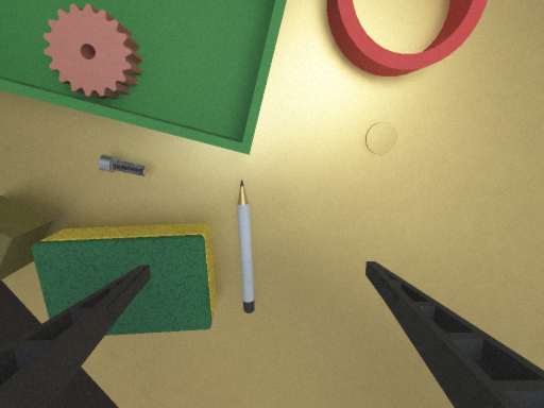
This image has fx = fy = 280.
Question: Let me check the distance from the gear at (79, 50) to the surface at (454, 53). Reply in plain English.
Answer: The estimated distance from the surface at (454, 53) to the gear at (79, 50) is 24.7 centimeters.

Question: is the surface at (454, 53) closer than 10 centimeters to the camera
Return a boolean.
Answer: False

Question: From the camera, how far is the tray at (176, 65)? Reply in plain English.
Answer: From where the picture was taken, the tray at (176, 65) is about 19.0 centimeters away.

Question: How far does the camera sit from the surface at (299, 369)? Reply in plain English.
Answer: The scene depth at the surface at (299, 369) is 26.1 centimeters.

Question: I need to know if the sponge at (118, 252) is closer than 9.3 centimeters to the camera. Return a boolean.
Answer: False

